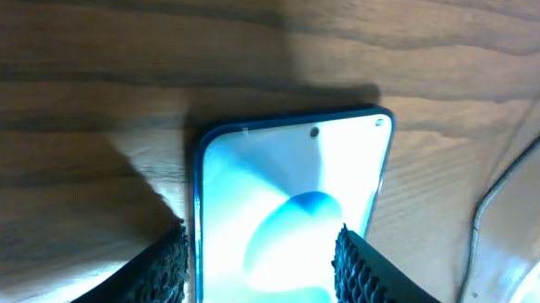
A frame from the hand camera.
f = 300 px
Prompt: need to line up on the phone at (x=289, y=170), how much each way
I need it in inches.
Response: Just 0.4 inches right and 0.9 inches up.

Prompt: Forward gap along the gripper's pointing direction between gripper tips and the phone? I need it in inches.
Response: About 0.4 inches along the axis.

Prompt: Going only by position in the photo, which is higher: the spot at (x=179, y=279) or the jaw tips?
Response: In the photo, the jaw tips appear higher than the spot at (x=179, y=279).

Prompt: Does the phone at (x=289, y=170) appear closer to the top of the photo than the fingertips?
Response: Yes.

